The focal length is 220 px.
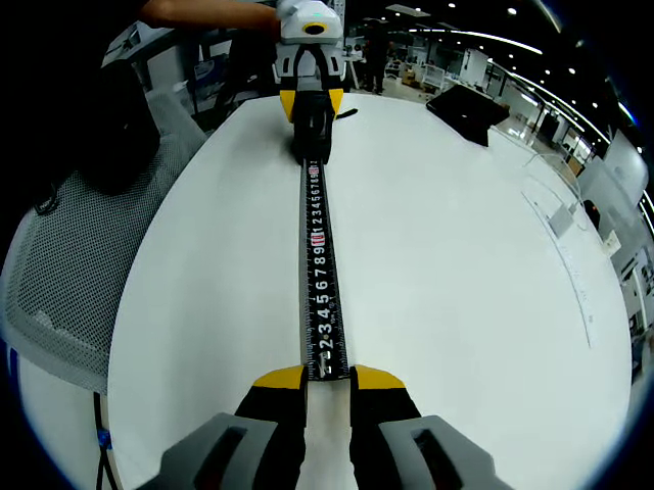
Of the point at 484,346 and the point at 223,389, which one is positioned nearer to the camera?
the point at 223,389

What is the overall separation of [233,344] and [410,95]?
432.4 cm

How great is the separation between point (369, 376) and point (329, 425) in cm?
5.3

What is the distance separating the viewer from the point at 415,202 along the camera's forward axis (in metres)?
0.214

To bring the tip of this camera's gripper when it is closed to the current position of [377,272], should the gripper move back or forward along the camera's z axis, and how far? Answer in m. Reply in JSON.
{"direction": "forward", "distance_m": 0.041}

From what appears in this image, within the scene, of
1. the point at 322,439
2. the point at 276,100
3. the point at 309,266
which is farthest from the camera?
the point at 276,100

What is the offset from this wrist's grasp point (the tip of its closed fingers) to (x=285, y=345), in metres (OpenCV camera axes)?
(-0.033, -0.005, 0.007)

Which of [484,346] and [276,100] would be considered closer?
[484,346]

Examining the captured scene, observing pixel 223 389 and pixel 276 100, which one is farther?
pixel 276 100

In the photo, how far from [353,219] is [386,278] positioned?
0.208ft

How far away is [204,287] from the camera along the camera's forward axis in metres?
0.151

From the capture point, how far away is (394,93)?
2810 millimetres

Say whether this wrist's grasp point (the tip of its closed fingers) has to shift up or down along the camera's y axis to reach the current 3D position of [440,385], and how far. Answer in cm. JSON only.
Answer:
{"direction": "down", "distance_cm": 2.7}

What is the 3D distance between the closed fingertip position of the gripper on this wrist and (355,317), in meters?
0.032

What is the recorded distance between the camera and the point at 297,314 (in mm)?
145

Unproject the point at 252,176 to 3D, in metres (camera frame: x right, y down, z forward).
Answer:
(-0.090, -0.098, 0.229)

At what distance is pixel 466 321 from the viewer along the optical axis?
0.476 feet

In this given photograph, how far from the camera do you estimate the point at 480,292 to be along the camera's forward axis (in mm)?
159

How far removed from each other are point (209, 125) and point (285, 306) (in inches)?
56.18

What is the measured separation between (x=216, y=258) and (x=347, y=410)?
0.153 meters

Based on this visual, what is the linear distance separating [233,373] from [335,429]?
0.075 m

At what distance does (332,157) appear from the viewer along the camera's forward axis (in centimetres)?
25.4

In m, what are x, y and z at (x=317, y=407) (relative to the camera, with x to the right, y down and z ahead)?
(-0.008, 0.091, 0.111)

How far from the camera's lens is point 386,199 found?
0.699 ft

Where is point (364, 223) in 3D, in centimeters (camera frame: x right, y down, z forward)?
(3.1, -3.3, 19.3)

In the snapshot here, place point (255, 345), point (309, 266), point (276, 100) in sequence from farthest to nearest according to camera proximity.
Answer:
1. point (276, 100)
2. point (309, 266)
3. point (255, 345)

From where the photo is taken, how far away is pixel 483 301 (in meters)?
0.155
